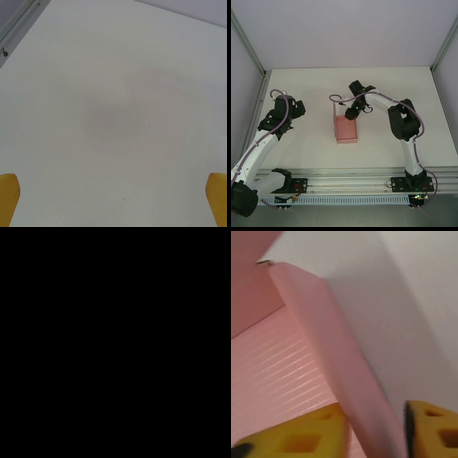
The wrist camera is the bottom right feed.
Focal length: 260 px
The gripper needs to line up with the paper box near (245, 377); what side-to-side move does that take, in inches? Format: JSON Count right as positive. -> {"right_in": -3.2}
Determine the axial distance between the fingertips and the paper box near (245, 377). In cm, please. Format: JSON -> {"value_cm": 5.5}
